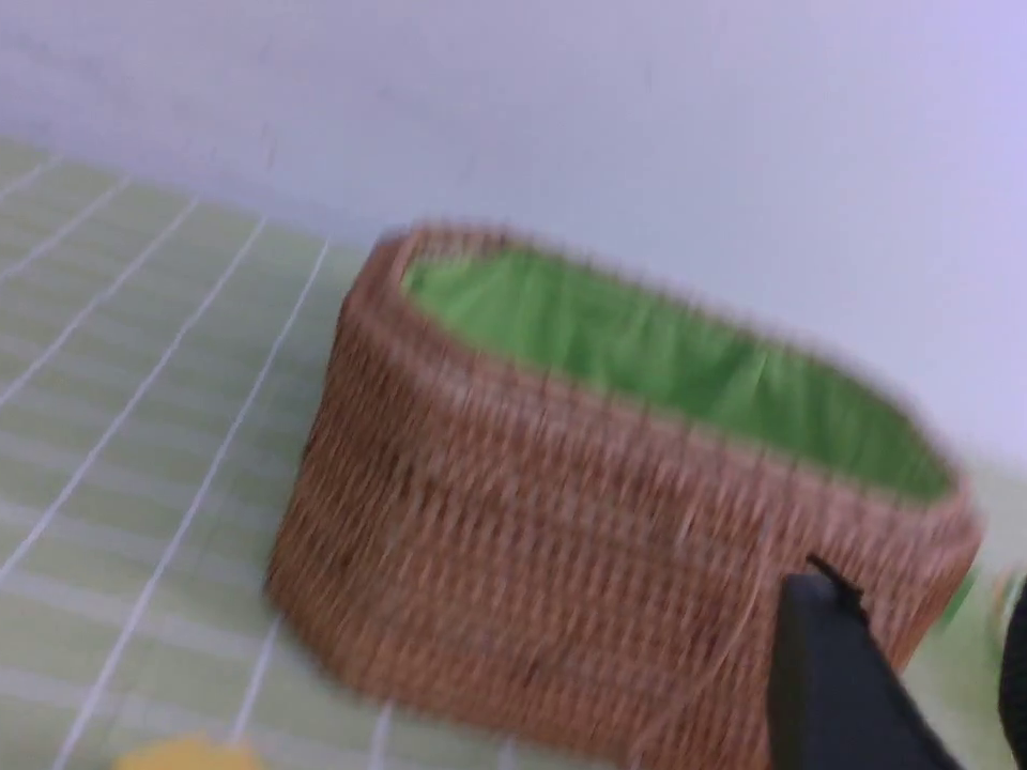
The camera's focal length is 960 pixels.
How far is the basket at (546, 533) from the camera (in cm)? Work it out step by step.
Physical span ~ 25.5 cm
Edge pixels: (313, 427), (942, 611)
Apparent span = sqrt((942 - 313)**2 + (611 - 427)**2) = 655 px
Depth = focal length * physical span / apparent span = 960 * 25.5 / 655 = 37.4 cm
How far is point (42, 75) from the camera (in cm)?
70.4
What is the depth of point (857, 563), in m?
0.35
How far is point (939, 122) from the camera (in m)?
0.71
